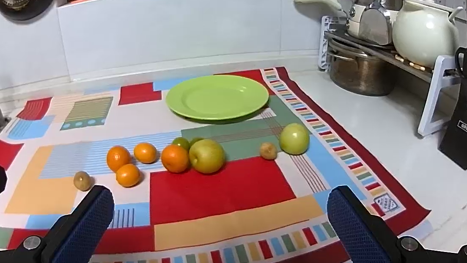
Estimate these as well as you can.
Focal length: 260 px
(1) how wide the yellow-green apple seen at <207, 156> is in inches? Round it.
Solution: 2 inches
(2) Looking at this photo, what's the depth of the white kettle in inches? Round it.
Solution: 14 inches
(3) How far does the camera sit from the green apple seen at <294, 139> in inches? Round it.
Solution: 15 inches
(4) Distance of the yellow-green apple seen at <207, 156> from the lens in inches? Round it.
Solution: 14 inches
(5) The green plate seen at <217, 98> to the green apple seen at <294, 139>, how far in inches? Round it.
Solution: 10 inches
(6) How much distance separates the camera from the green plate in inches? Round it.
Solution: 23 inches
